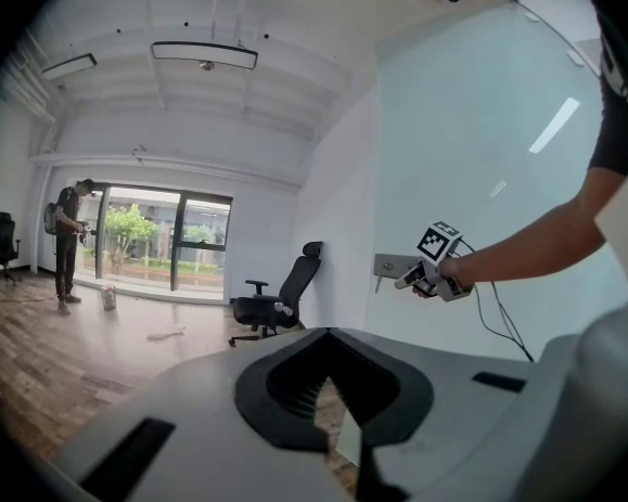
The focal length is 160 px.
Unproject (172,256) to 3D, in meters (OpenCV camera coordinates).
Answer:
(-2.466, 0.111, 2.394)

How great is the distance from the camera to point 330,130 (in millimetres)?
1813

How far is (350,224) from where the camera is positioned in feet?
4.146

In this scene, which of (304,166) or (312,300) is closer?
(312,300)

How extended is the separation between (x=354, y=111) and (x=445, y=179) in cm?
145.8

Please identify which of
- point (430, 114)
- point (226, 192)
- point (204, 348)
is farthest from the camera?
point (226, 192)

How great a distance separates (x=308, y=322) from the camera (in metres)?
1.814

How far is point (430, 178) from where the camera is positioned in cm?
51.0

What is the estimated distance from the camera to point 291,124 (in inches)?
102.32

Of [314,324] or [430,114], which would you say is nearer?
[430,114]

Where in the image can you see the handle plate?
[391, 267]

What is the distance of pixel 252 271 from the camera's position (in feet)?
8.746

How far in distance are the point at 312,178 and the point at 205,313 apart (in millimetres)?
2483

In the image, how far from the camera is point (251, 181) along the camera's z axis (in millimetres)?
2532

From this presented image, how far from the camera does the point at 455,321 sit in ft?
1.311

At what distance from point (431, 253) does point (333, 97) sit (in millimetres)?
2841

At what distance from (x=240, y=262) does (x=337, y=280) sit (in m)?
1.885

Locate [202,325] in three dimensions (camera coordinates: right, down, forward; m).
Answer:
(-1.402, 0.939, 1.753)
